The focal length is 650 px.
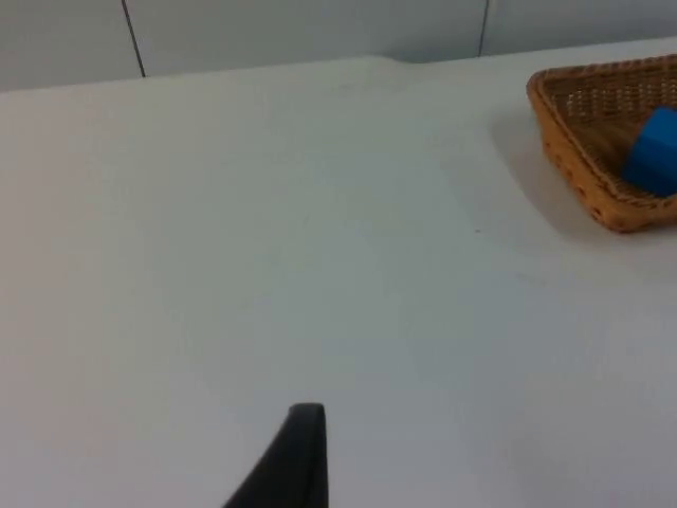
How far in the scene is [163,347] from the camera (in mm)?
481

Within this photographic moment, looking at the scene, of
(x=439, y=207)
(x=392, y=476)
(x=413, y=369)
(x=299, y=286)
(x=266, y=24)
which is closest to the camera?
(x=392, y=476)

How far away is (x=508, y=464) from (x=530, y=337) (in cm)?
10.7

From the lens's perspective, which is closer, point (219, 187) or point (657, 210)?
point (657, 210)

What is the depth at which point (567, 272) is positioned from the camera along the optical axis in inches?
21.12

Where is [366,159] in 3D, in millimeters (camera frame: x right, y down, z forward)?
(23, -104, 636)

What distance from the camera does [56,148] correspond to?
0.641 m

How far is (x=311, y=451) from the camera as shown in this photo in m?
0.096

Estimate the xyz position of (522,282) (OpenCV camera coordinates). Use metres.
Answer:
(0.146, 0.013, 0.529)

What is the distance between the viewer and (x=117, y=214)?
57.9cm

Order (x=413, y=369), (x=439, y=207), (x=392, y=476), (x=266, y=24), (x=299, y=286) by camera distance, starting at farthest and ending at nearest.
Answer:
(x=266, y=24) → (x=439, y=207) → (x=299, y=286) → (x=413, y=369) → (x=392, y=476)

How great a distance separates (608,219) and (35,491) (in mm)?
469

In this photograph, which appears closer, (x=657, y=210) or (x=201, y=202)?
(x=657, y=210)

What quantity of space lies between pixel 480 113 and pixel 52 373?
48.0 centimetres

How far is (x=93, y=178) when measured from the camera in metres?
0.612

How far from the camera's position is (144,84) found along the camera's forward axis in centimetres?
72.1

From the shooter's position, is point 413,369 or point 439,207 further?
point 439,207

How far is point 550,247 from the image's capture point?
55.6 centimetres

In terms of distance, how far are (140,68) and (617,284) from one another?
0.550 metres

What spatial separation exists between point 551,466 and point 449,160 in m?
0.317

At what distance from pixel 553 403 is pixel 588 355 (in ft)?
0.176

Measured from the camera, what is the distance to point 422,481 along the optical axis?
414mm

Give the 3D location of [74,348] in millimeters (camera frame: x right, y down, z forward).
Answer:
(-197, 61, 480)
